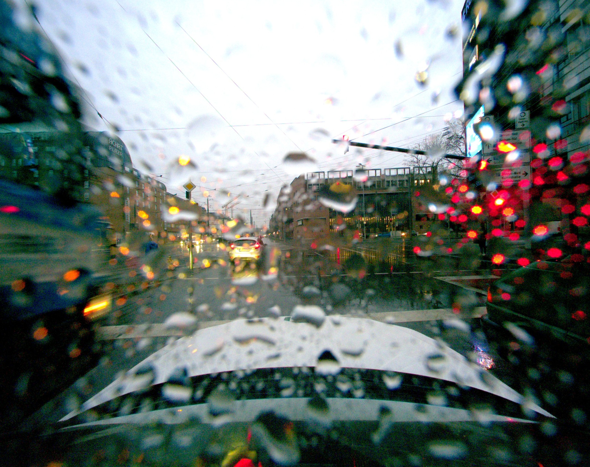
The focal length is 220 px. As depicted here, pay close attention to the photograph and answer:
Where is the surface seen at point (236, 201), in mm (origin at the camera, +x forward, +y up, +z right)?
(11402, 1590, -3243)

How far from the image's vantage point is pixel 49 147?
1548mm

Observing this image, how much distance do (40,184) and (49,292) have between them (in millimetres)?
746

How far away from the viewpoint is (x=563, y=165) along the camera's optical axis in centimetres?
1221

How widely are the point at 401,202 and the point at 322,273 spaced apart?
42.6 m

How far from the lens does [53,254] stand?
1.59m

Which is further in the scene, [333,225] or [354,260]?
[333,225]

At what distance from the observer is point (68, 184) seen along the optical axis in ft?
5.14

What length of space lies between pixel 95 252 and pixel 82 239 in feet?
0.95

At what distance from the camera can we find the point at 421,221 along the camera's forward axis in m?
64.2

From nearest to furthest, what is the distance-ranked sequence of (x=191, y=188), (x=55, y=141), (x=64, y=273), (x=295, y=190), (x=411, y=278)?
(x=55, y=141) → (x=64, y=273) → (x=411, y=278) → (x=191, y=188) → (x=295, y=190)

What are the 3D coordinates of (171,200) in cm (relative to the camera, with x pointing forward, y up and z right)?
(1030, 147, -598)

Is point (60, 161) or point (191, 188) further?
point (191, 188)

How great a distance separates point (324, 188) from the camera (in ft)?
222

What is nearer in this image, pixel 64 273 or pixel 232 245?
pixel 64 273

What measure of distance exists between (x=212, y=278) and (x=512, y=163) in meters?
15.9

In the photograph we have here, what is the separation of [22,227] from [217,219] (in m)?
9.94

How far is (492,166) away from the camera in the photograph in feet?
39.5

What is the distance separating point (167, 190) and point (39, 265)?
989 centimetres

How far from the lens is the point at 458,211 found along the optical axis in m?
13.2

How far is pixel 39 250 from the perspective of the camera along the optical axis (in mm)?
1522

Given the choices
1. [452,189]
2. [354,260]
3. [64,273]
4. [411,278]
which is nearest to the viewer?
[64,273]

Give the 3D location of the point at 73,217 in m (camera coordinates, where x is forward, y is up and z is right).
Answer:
(1.67, 0.11, -1.71)
